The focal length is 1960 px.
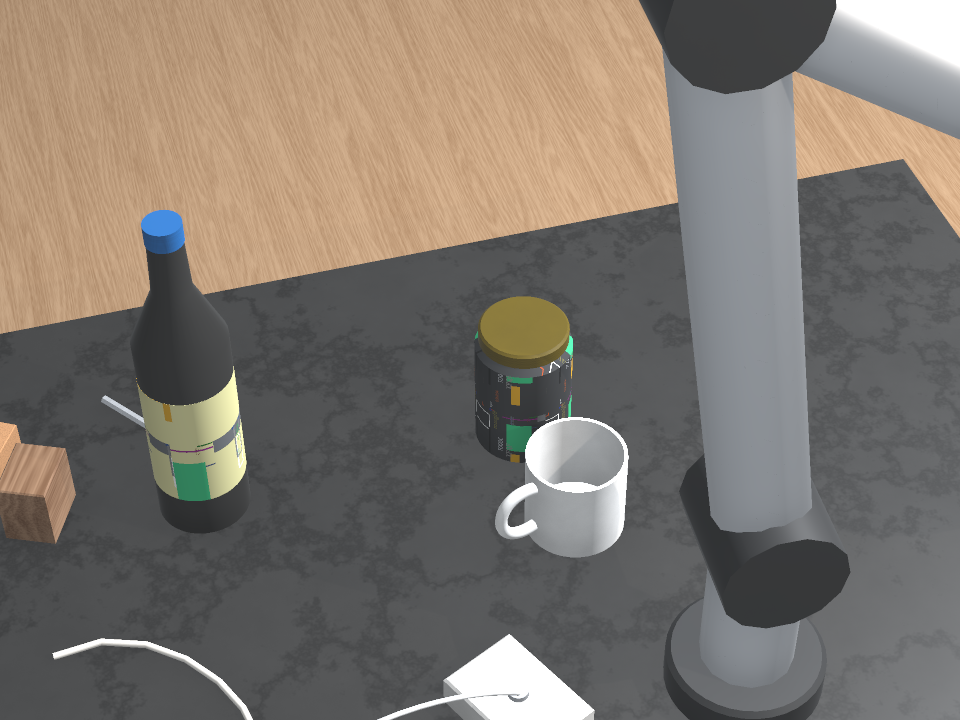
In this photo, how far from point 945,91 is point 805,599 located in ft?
1.451

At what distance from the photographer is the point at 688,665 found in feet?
4.816

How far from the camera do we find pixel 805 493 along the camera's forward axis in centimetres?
132.6

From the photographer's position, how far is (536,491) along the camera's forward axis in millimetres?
1555

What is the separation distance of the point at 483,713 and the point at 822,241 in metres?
0.652

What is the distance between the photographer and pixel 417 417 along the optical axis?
1.705 meters

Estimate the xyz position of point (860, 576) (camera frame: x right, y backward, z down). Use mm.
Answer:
(305, -1573, 174)

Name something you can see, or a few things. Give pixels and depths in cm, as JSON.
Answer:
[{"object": "jar", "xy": [520, 373], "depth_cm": 158.7}, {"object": "mug", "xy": [575, 467], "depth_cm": 163.1}]

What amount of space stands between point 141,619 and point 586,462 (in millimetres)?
383

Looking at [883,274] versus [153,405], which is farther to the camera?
[883,274]

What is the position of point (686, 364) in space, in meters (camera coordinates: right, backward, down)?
(0.184, -1.750, 0.004)

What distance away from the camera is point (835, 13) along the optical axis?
102.5 centimetres

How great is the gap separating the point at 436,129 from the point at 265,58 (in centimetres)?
36.5

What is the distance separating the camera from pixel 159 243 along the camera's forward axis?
1423mm

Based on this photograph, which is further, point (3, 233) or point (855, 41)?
point (3, 233)

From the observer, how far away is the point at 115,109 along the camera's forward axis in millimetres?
3321

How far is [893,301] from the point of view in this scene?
1807 millimetres

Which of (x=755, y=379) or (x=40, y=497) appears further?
(x=40, y=497)
